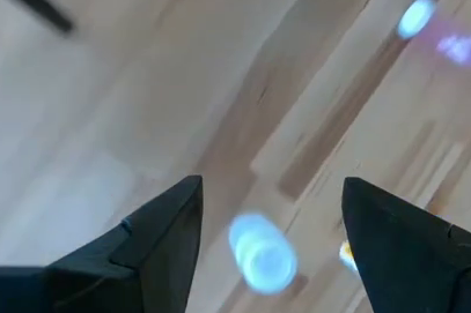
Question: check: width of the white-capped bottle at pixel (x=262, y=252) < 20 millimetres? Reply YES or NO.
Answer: NO

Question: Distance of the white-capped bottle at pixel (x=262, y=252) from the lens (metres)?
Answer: 0.212 metres

